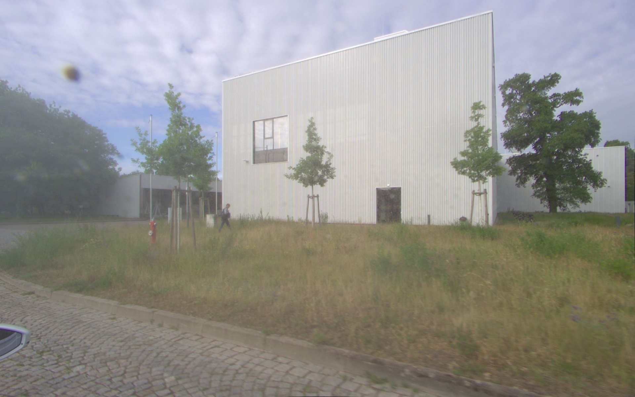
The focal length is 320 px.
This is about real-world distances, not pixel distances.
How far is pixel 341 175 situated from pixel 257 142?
10.6m

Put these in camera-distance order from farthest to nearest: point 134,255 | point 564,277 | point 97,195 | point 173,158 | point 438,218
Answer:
point 97,195, point 438,218, point 173,158, point 134,255, point 564,277

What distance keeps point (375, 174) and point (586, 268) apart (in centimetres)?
1997

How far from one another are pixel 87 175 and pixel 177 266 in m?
37.7

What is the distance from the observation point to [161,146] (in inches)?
420

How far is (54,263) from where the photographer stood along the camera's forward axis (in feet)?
27.8

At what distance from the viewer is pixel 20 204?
36039mm

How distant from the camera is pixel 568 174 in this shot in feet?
167

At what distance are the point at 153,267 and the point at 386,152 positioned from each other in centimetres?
2108

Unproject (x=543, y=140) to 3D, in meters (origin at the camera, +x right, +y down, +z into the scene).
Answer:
(37.07, -10.19, 53.36)

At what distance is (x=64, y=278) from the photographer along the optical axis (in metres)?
7.04

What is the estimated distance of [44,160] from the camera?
35.7 m

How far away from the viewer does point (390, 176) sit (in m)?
25.6

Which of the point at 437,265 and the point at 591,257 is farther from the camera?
the point at 591,257

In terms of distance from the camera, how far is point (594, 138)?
50.4 metres

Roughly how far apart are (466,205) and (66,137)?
43.5 m

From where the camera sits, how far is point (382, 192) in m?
28.3

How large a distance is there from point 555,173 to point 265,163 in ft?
156

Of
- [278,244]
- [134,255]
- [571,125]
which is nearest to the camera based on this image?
[134,255]

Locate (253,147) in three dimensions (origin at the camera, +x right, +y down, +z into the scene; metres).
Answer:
(-6.46, -5.50, 32.52)

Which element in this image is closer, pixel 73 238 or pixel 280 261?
pixel 280 261

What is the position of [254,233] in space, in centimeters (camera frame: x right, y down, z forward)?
(-292, 129, 1494)

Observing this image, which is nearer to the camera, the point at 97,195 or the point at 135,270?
the point at 135,270
